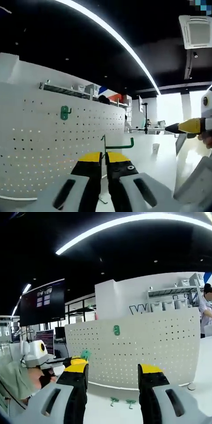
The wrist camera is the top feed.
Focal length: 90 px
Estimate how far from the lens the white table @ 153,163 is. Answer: 49 cm
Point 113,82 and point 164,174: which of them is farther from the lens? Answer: point 113,82
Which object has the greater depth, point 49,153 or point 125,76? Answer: point 125,76
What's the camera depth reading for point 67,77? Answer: 287 cm
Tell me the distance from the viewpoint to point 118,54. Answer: 244 cm
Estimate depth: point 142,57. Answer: 252 cm
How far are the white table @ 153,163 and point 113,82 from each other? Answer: 398 cm
